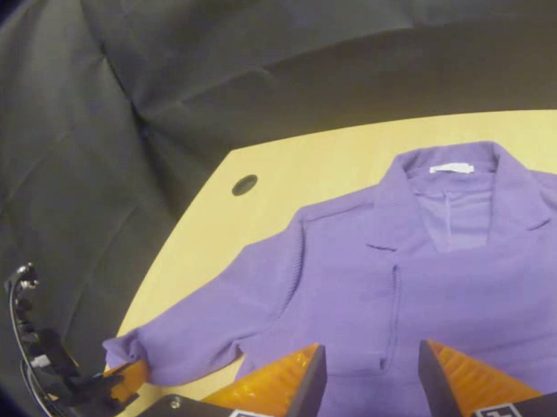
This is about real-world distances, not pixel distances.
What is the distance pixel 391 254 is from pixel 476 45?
1.176 ft

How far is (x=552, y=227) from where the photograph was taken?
174mm

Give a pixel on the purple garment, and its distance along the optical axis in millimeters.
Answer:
[455, 290], 193 millimeters

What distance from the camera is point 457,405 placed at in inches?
2.42

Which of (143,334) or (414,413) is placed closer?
(414,413)

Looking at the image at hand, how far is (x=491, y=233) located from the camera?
21.8 cm

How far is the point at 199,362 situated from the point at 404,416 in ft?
0.763

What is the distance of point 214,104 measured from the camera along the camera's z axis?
2.022 ft

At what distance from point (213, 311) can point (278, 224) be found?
0.533ft

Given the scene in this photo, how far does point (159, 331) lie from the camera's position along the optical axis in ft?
1.109

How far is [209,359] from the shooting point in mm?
287

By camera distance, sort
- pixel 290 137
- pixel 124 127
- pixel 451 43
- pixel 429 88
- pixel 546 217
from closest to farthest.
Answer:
pixel 546 217
pixel 451 43
pixel 429 88
pixel 290 137
pixel 124 127

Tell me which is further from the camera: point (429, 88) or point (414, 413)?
point (429, 88)

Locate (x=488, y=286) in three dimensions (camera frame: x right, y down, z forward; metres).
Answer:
(0.161, 0.072, 0.177)

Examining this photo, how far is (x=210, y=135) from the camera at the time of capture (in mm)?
715

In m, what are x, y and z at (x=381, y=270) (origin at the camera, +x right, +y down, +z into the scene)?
(0.096, 0.068, 0.260)

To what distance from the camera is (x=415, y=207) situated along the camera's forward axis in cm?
28.7

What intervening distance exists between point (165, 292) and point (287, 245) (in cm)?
23.9
